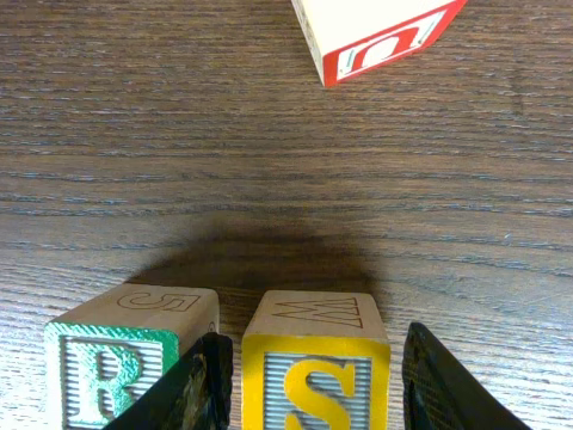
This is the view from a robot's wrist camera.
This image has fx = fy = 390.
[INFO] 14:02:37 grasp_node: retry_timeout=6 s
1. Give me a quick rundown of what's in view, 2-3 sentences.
Three wooden letter blocks sit on a dark wood-grain surface. A yellow-faced block with an S is between two black gripper fingers at the bottom, with a green-faced R block to its left. A third block with a red-edged face is partly cut off at the top.
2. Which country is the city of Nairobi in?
Nairobi is in Kenya.
3. wrist view, how much up or down to line the jaws with the red-edged cube at <381, 35>? Tell me briefly.
2.8 inches up relative to the gripper axis.
4. how far is the red-edged cube at <381, 35> in front of gripper along the direction its pointing
Tell me briefly.
About 0.6 inches along the axis.
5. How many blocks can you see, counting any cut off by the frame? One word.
Three
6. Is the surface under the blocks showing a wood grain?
Yes, it shows wood grain.
7. What's the horizontal offset of the red-edged cube at <381, 35> from the tool tip in this view? Tell me briefly.
Around 0.6 inches right.
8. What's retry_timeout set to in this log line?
The retry_timeout is set to 6 s.
